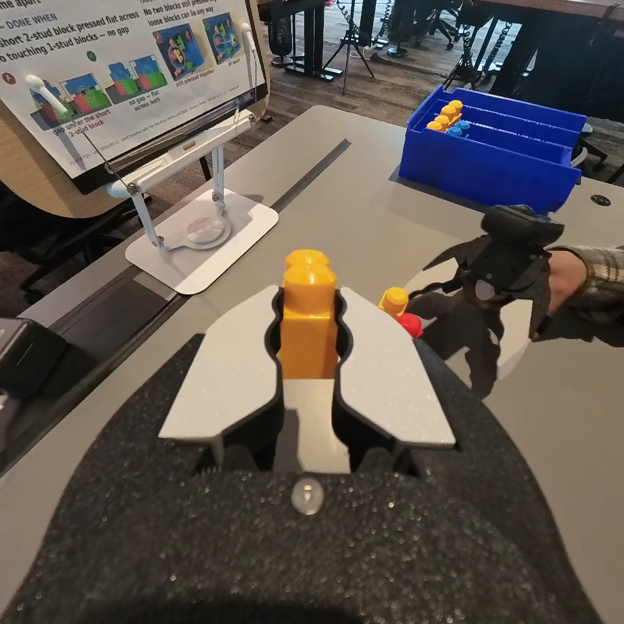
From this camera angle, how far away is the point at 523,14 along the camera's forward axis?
1.159 m

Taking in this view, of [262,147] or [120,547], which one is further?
[262,147]

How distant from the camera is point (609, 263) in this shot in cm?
28.8

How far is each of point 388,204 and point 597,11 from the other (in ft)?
4.671

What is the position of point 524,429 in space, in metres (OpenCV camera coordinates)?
(0.238, 0.131, 0.305)

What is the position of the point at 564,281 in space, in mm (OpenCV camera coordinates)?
(275, -34, 294)

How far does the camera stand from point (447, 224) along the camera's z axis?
0.488 meters

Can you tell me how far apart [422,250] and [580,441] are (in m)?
0.311

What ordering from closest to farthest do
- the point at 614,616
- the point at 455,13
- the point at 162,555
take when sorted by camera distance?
the point at 162,555 < the point at 614,616 < the point at 455,13

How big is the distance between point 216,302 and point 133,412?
337 millimetres

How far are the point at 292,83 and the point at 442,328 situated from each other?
326.1 centimetres

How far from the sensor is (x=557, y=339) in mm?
364

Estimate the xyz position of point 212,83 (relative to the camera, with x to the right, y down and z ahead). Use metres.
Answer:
(-0.116, -0.267, 0.311)

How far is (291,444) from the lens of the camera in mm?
293

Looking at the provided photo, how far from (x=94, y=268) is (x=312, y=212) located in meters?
0.368

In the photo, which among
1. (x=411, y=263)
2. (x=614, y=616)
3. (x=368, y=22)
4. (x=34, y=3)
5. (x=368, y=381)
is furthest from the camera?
(x=368, y=22)

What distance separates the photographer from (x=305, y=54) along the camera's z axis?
263.1 cm

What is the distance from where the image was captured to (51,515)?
0.256 m

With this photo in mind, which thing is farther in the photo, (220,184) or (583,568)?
(220,184)

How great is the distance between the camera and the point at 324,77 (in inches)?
105.22

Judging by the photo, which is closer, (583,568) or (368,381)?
(368,381)

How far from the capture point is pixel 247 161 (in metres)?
0.587

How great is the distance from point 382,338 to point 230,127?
1.204 feet
